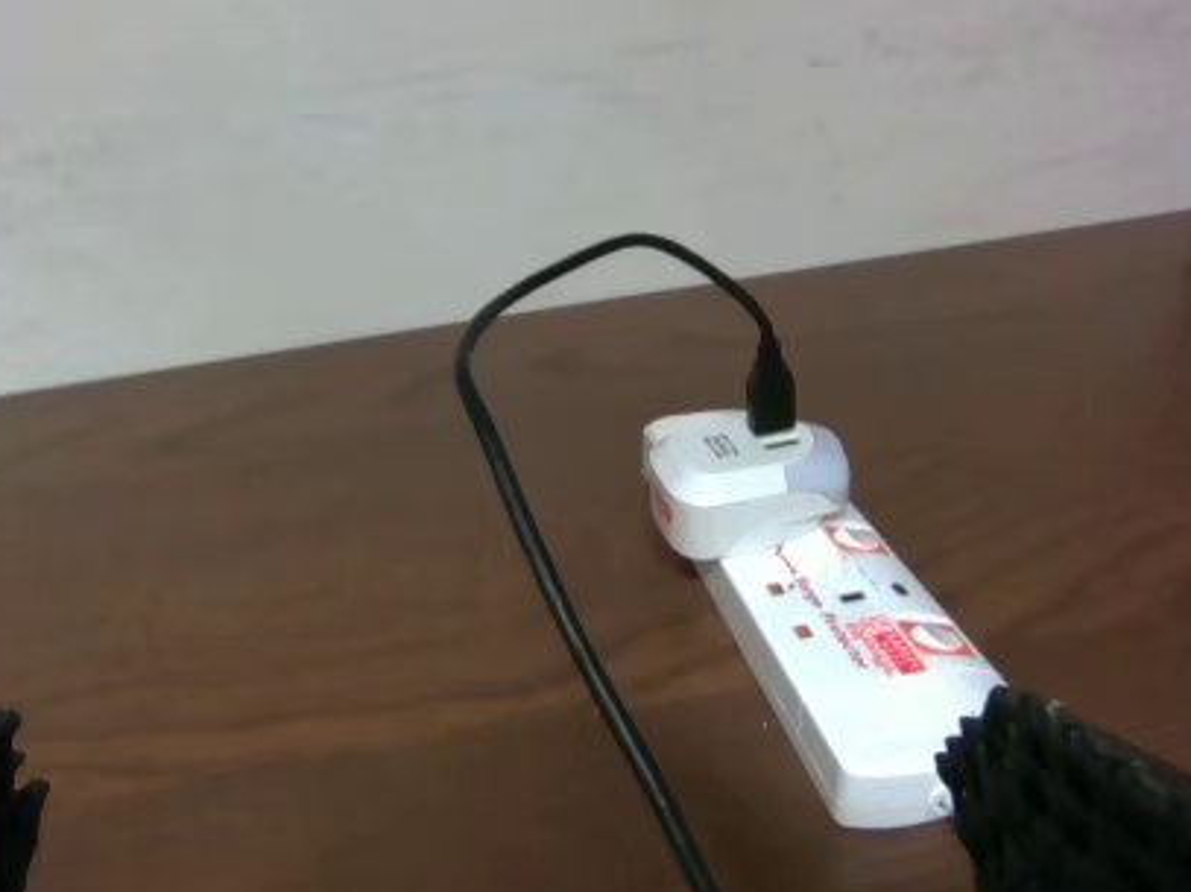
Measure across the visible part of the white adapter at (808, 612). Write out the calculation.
Physical size ~ 6.4 cm
Edges: (744, 651), (897, 559)
Apparent size = sqrt((897 - 744)**2 + (651 - 559)**2) = 179 px
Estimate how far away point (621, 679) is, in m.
0.331
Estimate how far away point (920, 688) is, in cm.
27.9
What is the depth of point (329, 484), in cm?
47.2
